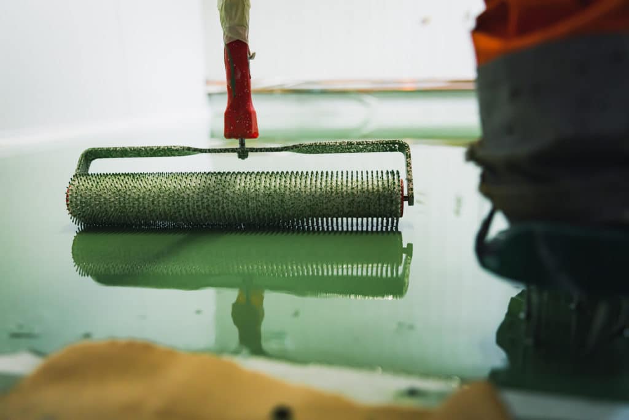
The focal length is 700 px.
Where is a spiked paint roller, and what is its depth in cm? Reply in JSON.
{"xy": [242, 193], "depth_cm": 102.4}
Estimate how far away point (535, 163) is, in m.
0.618
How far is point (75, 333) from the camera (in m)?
0.767
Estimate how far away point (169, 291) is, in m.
0.863
